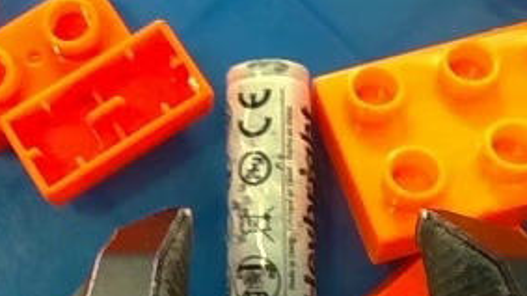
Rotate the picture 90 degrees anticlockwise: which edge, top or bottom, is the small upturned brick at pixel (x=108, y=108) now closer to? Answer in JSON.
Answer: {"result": "bottom"}
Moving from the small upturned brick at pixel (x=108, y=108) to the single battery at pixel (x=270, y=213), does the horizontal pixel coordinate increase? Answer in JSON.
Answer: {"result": "yes"}
